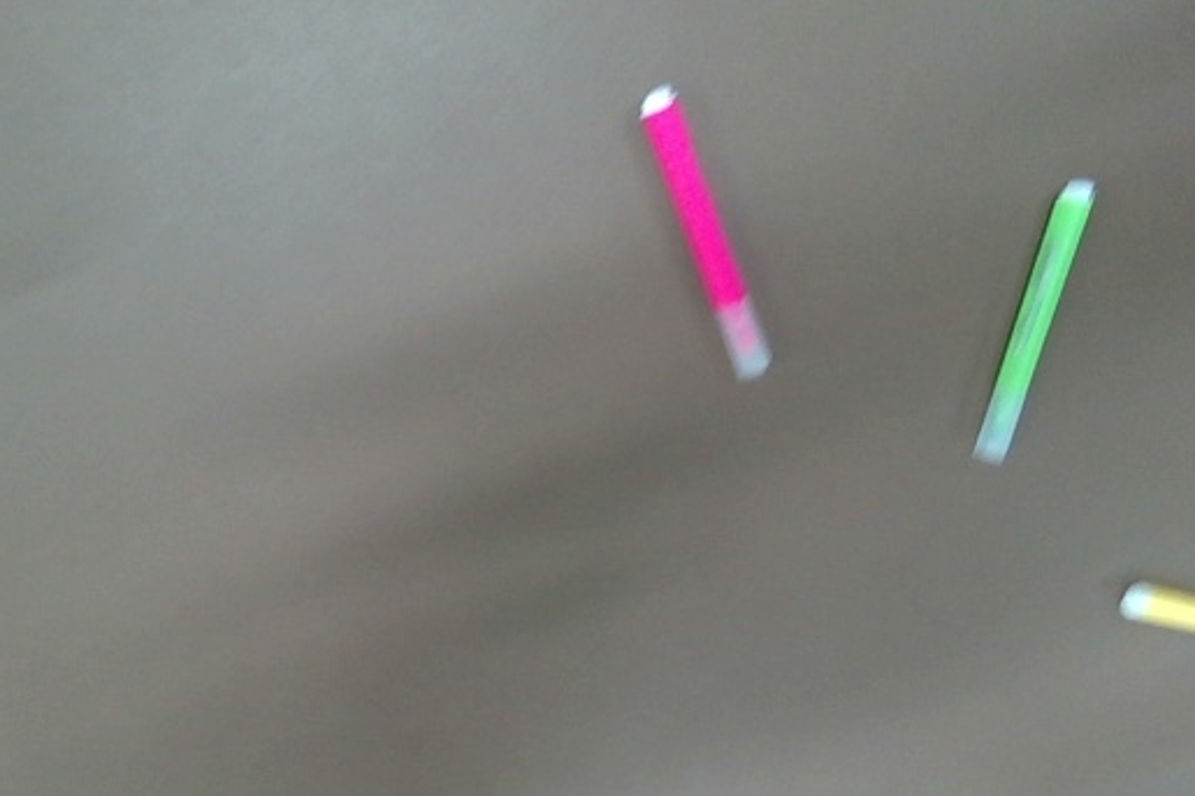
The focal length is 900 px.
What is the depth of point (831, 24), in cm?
38.0
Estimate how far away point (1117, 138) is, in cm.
41.1
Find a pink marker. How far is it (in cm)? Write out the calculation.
Pixel: (662, 117)
Edge pixels: (653, 91), (756, 375)
Span in the image = √((756 − 653)² + (375 − 91)²) = 302 px
Physical span ≈ 13.5 cm
Depth = focal length × physical span / span in the image = 900 × 13.5 / 302 = 40.2 cm
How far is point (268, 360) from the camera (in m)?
0.405
